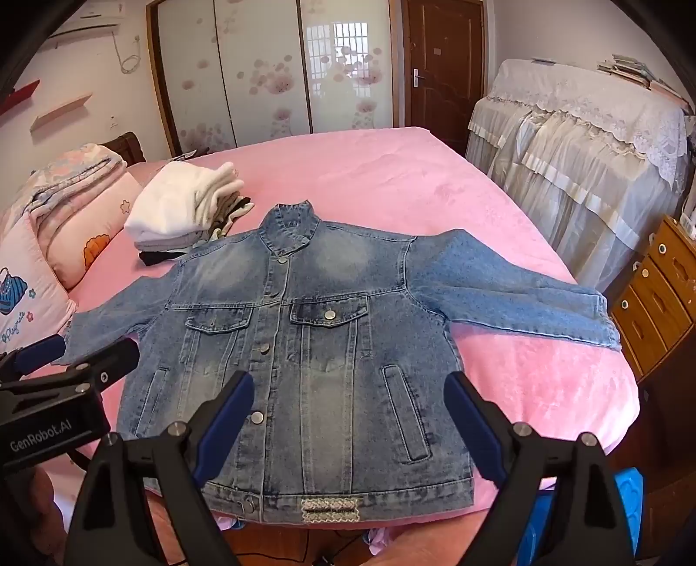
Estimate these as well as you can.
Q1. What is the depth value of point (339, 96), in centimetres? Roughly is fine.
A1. Approximately 171 centimetres

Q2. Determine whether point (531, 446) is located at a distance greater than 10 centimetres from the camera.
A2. Nope

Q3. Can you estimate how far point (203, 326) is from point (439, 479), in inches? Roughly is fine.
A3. Approximately 17 inches

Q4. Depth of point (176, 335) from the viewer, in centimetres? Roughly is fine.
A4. Approximately 40 centimetres

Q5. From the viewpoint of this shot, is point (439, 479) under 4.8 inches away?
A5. Nope

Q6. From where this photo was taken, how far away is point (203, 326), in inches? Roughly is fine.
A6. Approximately 16 inches

